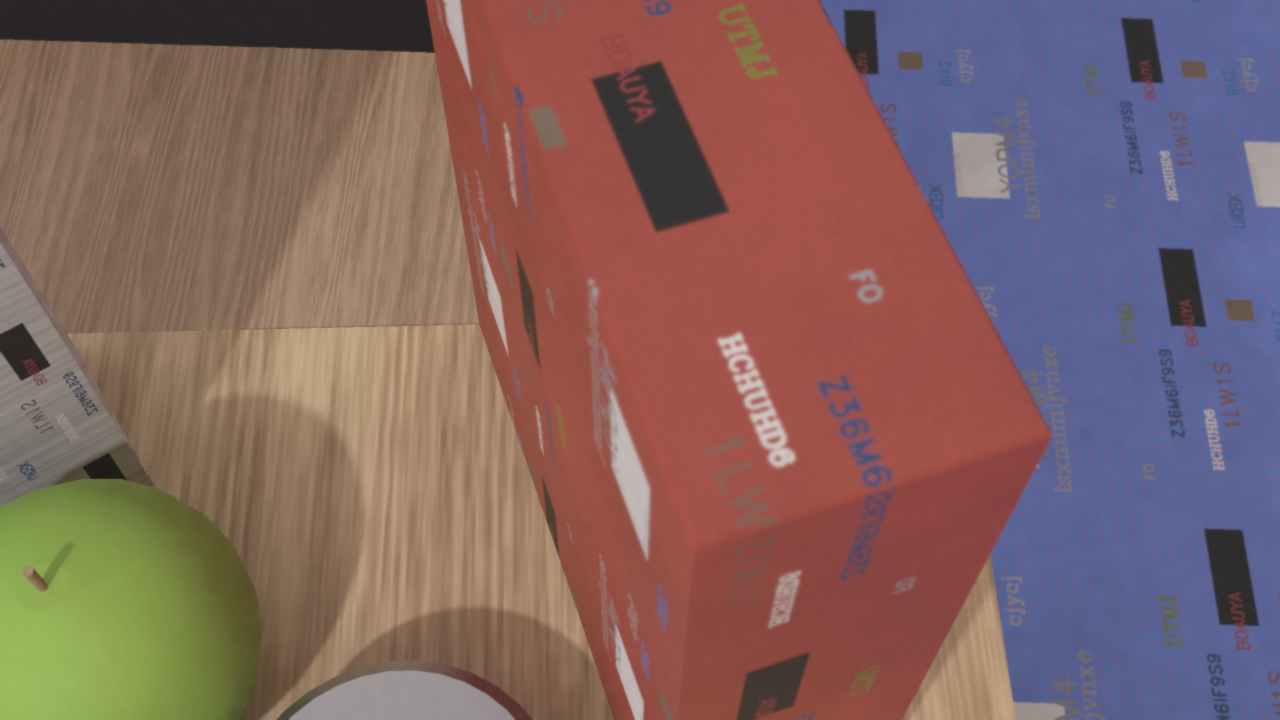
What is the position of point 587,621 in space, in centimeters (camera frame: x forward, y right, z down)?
(41.5, -1.4, 7.1)

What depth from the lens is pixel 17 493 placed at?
1.368ft

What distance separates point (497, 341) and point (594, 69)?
0.185m

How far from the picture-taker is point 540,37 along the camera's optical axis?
26.4 cm

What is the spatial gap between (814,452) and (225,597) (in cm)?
20.7

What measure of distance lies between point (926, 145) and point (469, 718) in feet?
3.454

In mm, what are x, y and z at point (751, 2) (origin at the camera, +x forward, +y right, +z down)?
(269, 20, -63)

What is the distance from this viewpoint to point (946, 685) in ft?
1.406

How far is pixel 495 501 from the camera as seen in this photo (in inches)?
17.94

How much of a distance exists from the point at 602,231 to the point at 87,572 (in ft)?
0.609

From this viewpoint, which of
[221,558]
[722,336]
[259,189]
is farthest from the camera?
[259,189]

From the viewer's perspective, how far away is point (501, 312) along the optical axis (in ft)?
1.311

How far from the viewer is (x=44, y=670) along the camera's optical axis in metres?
0.352

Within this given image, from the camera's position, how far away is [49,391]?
0.392 metres

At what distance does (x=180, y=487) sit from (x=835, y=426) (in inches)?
11.25

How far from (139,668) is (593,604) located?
11.0cm

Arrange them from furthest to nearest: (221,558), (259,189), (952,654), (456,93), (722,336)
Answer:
(259,189) > (952,654) > (221,558) > (456,93) > (722,336)

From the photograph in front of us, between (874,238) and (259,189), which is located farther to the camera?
(259,189)

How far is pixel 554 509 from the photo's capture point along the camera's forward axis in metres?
0.415

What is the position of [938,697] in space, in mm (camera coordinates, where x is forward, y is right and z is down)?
(427, 83, 94)

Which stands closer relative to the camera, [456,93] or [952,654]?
[456,93]

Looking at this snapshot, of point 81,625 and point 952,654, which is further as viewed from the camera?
point 952,654

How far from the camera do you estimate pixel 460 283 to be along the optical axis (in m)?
0.496
